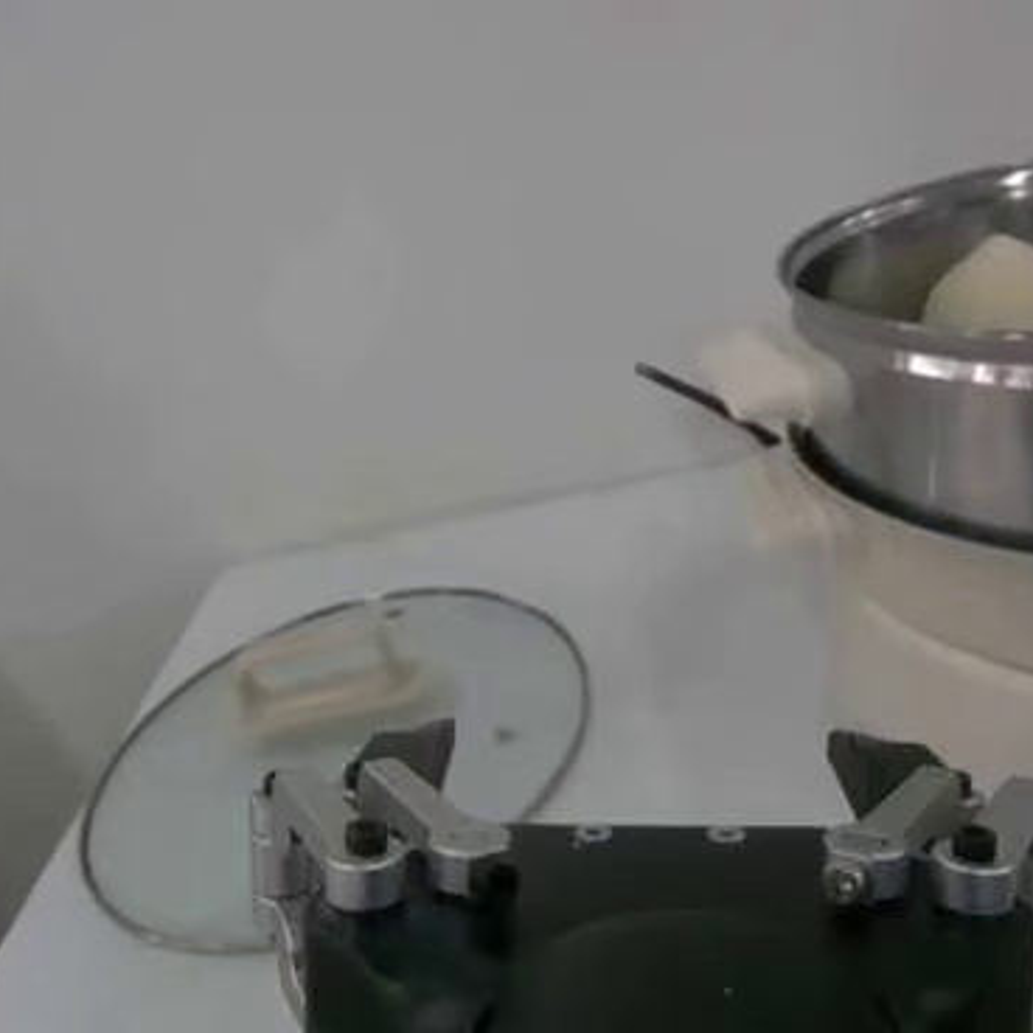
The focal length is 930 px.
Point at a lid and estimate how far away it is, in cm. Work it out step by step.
Location: (411, 658)
Endpoints: (89, 881), (569, 636)
Size in the image = sqrt((569 - 89)**2 + (881 - 636)**2) = 539 px
Actual size ~ 27.6 cm
Distance from the camera = focal length * actual size / size in the image = 930 * 27.6 / 539 = 47.6 cm
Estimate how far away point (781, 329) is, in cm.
37.7
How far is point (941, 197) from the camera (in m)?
0.465
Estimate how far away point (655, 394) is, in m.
0.696
